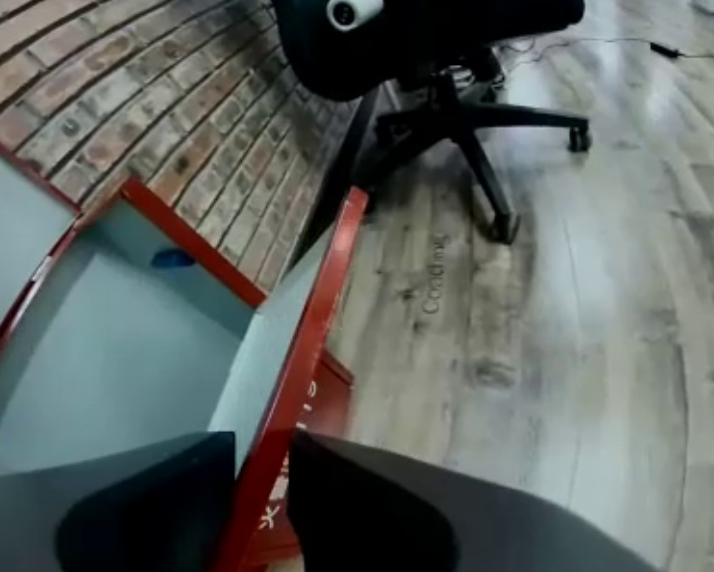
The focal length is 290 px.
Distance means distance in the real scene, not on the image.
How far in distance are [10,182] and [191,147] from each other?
1.025 feet

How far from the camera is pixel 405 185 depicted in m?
0.850

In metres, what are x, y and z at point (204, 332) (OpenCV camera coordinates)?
(-0.251, 0.079, 0.434)

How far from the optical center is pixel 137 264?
0.328m

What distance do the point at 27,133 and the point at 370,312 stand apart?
686 millimetres

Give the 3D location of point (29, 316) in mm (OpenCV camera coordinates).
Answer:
(-364, 35, 193)

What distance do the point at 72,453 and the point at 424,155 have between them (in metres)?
1.084

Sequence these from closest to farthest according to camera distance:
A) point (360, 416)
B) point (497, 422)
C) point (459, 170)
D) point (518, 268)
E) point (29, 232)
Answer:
1. point (29, 232)
2. point (497, 422)
3. point (360, 416)
4. point (518, 268)
5. point (459, 170)

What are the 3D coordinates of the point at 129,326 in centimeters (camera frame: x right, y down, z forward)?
(-30.7, 5.7, 31.4)

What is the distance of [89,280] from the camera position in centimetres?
26.5

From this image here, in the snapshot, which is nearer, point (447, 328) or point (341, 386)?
point (341, 386)

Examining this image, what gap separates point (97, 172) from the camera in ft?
0.948

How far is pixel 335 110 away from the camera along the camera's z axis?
0.959m

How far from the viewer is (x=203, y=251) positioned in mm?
251

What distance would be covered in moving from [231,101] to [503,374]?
74.6cm

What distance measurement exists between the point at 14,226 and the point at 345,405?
0.582 m

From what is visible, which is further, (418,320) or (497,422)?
(418,320)

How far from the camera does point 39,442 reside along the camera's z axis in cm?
18.2

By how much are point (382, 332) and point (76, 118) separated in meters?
0.660

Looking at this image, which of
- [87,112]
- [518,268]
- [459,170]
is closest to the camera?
[87,112]

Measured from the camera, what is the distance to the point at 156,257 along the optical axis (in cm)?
29.5

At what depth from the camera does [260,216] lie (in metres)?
0.614

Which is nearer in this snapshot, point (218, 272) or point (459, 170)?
point (218, 272)
